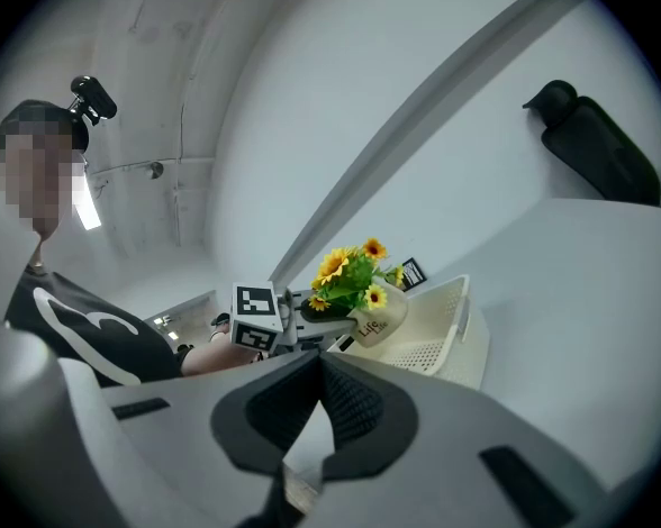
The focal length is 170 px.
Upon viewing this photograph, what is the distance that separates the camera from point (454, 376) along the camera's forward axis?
6.24 inches

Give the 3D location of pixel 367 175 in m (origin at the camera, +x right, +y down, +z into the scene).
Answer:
(0.207, -0.501, 0.897)

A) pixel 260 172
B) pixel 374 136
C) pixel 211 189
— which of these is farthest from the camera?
pixel 211 189

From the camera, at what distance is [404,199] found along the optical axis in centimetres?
83.4

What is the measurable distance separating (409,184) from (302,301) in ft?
2.735

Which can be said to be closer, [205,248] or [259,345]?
[259,345]

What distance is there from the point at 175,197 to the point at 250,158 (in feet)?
4.149

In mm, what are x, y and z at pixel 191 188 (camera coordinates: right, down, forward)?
(-1713, -959, 1662)

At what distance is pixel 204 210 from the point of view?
6.762 feet

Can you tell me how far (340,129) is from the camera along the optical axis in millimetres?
763

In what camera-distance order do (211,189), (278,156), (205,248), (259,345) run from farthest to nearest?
(205,248) → (211,189) → (278,156) → (259,345)

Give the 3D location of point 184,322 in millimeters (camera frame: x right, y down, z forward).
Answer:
(-3716, 1484, 3391)

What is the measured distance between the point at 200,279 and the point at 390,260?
8.714 ft

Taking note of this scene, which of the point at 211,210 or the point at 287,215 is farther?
the point at 211,210

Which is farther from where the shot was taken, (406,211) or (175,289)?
(175,289)

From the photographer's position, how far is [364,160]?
0.820 metres

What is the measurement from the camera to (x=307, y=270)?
1.397m

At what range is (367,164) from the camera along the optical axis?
0.857 meters

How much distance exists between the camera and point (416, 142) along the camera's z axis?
69.8cm

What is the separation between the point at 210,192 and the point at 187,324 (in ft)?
11.901

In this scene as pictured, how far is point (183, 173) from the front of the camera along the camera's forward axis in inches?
56.71

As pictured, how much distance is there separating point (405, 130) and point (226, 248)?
2146mm

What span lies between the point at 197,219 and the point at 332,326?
280.0 centimetres
